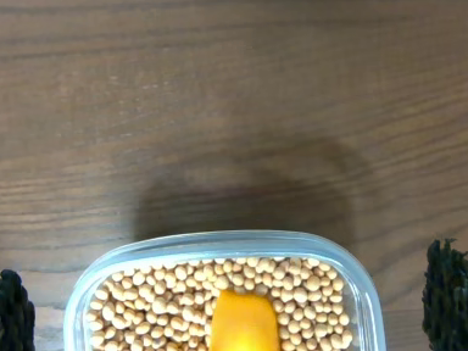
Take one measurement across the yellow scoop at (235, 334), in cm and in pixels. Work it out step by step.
Physical size ≈ 3.3 cm
Edges: (211, 334), (277, 334)
Apparent size = 277 − 211 = 66 px
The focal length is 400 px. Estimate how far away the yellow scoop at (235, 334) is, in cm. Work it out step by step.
Distance = focal length × physical size / apparent size = 400 × 3.3 / 66 = 20.0 cm
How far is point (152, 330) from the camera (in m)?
0.213
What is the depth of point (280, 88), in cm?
26.3
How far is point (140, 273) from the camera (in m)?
0.213
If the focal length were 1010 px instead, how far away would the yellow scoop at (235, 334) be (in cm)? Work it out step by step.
Distance = focal length × physical size / apparent size = 1010 × 3.3 / 66 = 50.5 cm
